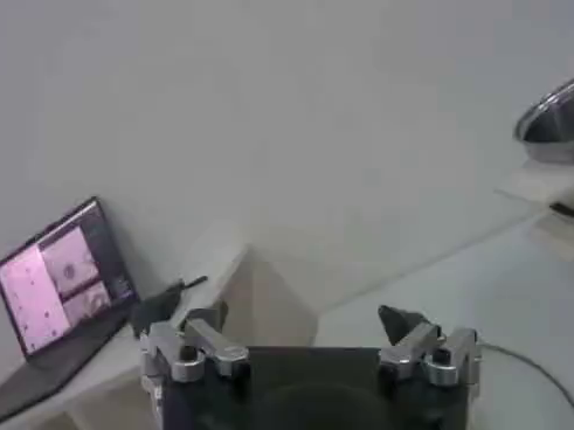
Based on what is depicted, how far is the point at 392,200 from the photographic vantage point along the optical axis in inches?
28.00

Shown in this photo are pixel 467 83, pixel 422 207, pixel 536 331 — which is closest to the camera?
pixel 536 331

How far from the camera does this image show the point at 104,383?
1.619 feet

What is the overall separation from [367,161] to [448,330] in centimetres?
31.3

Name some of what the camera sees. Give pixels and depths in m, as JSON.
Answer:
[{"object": "laptop", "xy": [54, 275], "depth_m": 0.852}]

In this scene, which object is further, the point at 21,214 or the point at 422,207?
the point at 21,214

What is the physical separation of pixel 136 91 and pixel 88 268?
38.5cm

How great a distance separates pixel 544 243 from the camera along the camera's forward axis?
0.372 meters

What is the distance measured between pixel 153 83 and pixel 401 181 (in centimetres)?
49.5

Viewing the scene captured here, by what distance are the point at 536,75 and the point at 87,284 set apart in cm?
92.6

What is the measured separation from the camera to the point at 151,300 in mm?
618

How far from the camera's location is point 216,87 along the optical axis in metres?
0.704

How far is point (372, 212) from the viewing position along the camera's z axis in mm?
725

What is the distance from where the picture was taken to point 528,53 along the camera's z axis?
0.597 m

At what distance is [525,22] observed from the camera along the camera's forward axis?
1.921 ft

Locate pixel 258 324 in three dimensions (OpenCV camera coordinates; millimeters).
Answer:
(-61, 238, 838)

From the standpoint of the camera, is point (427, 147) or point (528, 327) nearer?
point (528, 327)

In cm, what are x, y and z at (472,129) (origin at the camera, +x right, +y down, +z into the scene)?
(31.3, -14.5, 64.8)
